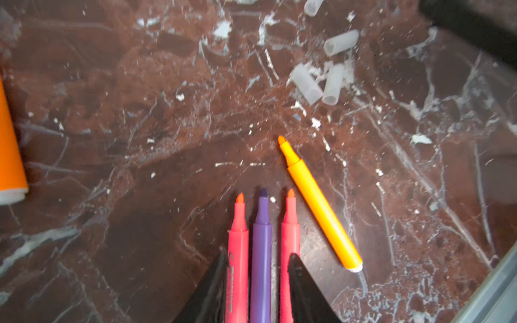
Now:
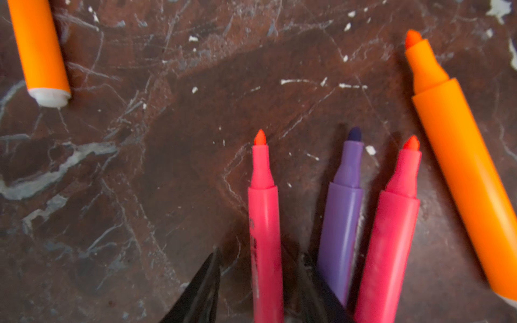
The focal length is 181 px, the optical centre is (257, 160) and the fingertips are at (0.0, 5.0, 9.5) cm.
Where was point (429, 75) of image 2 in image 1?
[291, 158]
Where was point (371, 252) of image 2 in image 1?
[282, 263]
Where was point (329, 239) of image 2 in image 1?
[257, 262]
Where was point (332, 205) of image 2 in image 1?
[256, 238]
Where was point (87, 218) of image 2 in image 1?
[36, 307]
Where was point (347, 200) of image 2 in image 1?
[263, 233]
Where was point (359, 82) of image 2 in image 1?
[260, 161]
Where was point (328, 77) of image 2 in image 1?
[243, 160]
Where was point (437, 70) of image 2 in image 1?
[294, 155]
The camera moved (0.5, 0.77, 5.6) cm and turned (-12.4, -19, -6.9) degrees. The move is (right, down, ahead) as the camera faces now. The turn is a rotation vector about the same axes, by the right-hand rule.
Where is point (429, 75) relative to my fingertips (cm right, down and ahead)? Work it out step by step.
Same point in image 1: (291, 158)
Lens distortion: small
Without the rotation = (291, 158) rotated by (12.4, 19, 6.9) degrees = (365, 124)
Parallax in x = 365 − 429 = -64 px
Pixels from centre = 365 − 257 = 108 px
Depth = (focal length × move right − pixels from centre × move ahead) ÷ parallax = (181 × 0.5 − 108 × 5.6) ÷ (-64) = (90.5 − 604.8) ÷ (-64) = -514.3 ÷ (-64) = 8.0 cm
Right of the camera ≈ 7.6 cm
Down from the camera ≈ -3.5 cm
Offset = (right, down, depth) − fingertips = (7.6, -3.5, 8.0) − (0.0, 5.0, 9.5) = (7.6, -8.5, -1.5) cm
Between the fingers? no
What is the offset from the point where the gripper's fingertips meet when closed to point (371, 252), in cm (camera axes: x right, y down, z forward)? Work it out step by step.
Same point in image 1: (282, 263)
Lens distortion: small
Without the rotation = (282, 263) rotated by (12.4, 19, 6.9) degrees = (332, 228)
Parallax in x = 332 − 371 = -39 px
Pixels from centre = 332 − 257 = 75 px
Depth = (focal length × move right − pixels from centre × move ahead) ÷ parallax = (181 × 0.5 − 75 × 5.6) ÷ (-39) = (90.5 − 420) ÷ (-39) = -329.5 ÷ (-39) = 8.4 cm
Right of the camera ≈ 5.4 cm
Down from the camera ≈ 4.0 cm
Offset = (right, down, depth) − fingertips = (5.4, 4.0, 8.4) − (0.0, 5.0, 9.5) = (5.4, -1.0, -1.1) cm
Between the fingers? no
